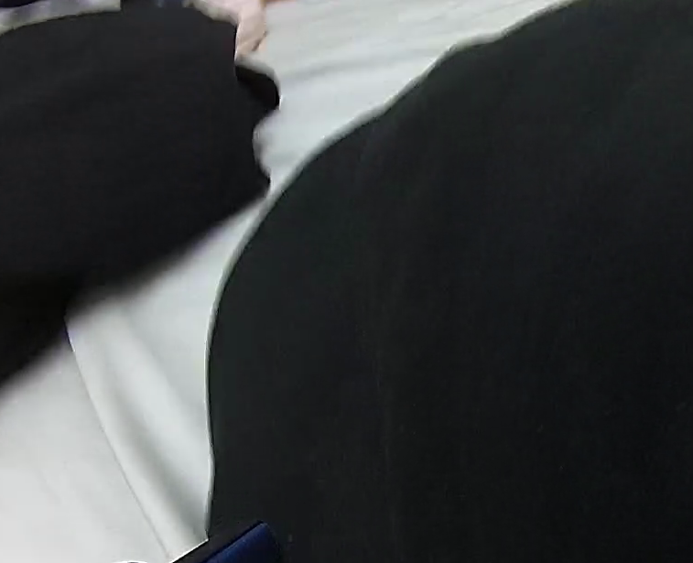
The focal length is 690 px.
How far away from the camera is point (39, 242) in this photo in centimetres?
27.9

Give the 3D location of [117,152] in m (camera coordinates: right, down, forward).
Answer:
(-0.105, -0.059, 0.296)

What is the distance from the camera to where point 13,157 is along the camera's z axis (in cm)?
26.4

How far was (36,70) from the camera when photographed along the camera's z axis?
0.275 m

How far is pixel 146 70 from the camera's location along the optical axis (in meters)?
0.301

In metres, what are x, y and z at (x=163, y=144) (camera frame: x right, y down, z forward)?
(-0.088, -0.065, 0.313)

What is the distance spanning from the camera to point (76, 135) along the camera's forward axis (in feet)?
0.923

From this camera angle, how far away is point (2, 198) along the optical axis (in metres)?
0.262

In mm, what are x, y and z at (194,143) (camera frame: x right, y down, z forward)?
(-76, -67, 326)

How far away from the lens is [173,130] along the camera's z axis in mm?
315

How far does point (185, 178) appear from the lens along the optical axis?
1.065 feet

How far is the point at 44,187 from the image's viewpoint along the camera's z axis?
27.4 cm
